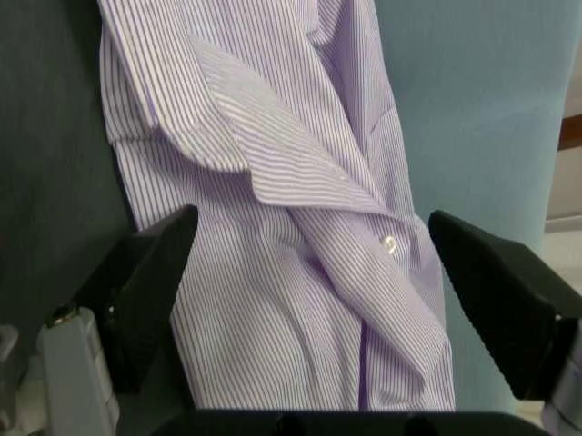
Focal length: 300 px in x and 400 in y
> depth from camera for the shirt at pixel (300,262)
16.4 centimetres
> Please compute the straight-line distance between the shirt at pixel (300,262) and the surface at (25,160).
11.9 centimetres
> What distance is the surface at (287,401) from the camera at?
14.7 centimetres
